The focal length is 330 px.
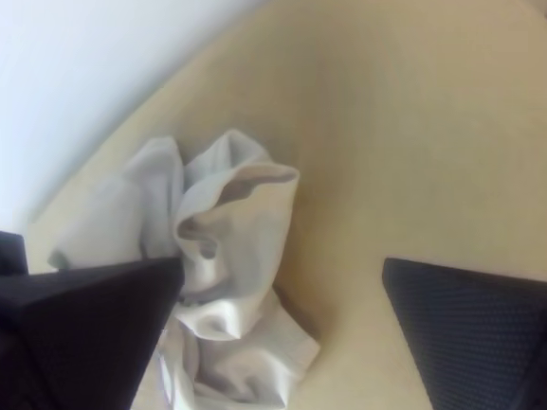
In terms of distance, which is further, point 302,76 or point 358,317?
point 302,76

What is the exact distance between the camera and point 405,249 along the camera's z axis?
0.212 metres

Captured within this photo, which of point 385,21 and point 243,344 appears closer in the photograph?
point 243,344

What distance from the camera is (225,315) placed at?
0.582 ft

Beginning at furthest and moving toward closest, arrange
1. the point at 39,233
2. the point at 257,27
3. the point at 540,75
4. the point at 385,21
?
1. the point at 39,233
2. the point at 257,27
3. the point at 385,21
4. the point at 540,75

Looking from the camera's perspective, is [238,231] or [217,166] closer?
[238,231]

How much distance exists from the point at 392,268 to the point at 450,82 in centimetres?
19.8

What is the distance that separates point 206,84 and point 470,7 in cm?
29.9

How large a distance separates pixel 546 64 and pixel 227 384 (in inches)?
14.24

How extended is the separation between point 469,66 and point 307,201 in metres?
0.177

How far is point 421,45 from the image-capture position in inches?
9.36

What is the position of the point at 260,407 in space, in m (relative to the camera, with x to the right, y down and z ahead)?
(-0.011, 0.154, 0.211)

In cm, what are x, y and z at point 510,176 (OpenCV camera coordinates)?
(16.5, -1.7, 18.3)

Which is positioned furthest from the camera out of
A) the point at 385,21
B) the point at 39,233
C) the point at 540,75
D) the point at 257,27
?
the point at 39,233

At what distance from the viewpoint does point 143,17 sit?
1.532 feet

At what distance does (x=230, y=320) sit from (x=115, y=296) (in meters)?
0.117

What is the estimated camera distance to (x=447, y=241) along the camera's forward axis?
0.649 ft

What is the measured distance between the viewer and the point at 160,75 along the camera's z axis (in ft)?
1.932

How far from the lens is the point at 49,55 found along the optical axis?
44.2cm

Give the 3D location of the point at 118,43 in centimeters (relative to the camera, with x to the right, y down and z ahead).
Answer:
(-28.5, -28.8, 49.0)

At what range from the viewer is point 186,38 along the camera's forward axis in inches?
21.17

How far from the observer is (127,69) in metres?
0.547

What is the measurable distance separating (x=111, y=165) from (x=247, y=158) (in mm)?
264
